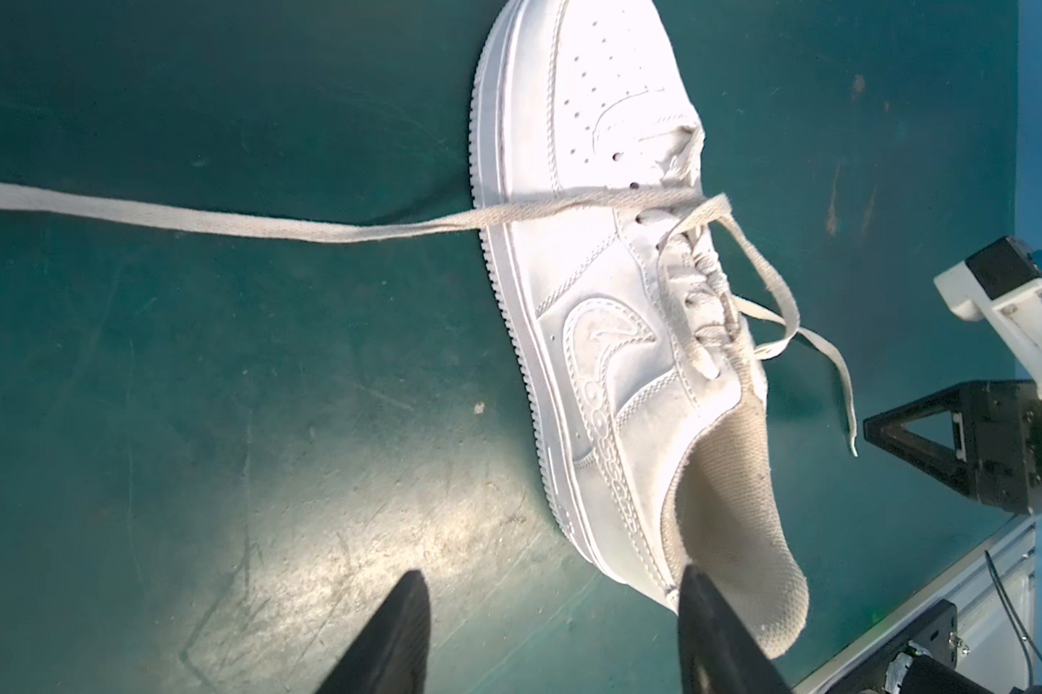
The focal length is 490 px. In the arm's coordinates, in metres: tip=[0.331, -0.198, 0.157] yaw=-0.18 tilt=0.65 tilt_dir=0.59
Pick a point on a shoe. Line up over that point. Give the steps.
Shoe: pixel (641, 357)
Going straight down, the gripper lands at: (391, 418)
Offset right in the picture ~ 0.080 m
Offset up in the picture ~ 0.029 m
Picture right, in the arm's axes = (cos(yaw), sin(yaw)) = (cos(-0.18), sin(-0.18)) = (0.984, -0.179)
Picture up, in the arm's axes = (-sin(yaw), cos(yaw)) = (0.179, 0.984)
Move = offset right * picture right + offset up * picture up = 0.080 * (0.984, -0.179) + 0.029 * (0.179, 0.984) = (0.084, 0.014) m
Goal = tip + move = (0.331, -0.198) + (0.084, 0.014) = (0.415, -0.184) m
Distance to move = sqrt(0.084**2 + 0.014**2) = 0.085 m
Already lined up (within 0.02 m)? 0.085 >= 0.02, so no
